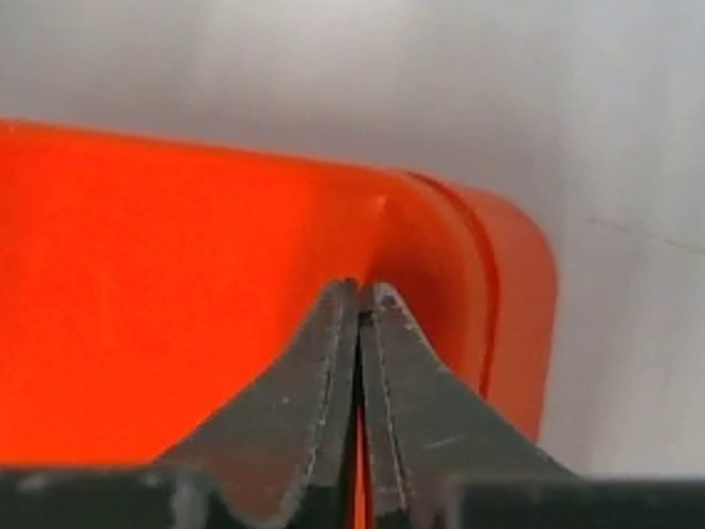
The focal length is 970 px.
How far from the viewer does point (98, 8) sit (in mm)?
264

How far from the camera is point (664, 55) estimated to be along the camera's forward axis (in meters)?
0.205

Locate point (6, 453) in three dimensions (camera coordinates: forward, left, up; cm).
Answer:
(19.1, 6.7, -3.6)

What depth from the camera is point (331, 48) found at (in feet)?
0.775

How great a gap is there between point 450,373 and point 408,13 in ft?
0.467

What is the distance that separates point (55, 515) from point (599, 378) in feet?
0.616

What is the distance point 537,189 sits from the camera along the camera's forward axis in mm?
216

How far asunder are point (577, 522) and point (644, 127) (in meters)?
0.185

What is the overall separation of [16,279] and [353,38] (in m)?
0.099

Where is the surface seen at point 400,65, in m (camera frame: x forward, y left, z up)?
(0.229, -0.012, 0.047)

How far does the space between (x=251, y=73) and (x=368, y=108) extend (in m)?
0.034

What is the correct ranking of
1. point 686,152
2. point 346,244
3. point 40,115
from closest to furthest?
1. point 346,244
2. point 686,152
3. point 40,115

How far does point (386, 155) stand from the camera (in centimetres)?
23.1

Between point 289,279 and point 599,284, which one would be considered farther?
point 599,284

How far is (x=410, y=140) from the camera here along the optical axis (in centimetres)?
22.8

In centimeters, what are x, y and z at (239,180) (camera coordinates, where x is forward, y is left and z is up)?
(16.5, 1.9, 1.4)

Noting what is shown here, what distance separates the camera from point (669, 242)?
0.671 ft

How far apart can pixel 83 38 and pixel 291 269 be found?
138 mm

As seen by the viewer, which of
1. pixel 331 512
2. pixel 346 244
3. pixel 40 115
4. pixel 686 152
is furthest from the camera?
pixel 40 115

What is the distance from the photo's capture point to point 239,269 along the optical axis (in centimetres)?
16.6

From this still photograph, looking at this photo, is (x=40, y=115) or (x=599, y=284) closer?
(x=599, y=284)

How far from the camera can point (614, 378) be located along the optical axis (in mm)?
209

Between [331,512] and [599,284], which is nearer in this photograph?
[331,512]
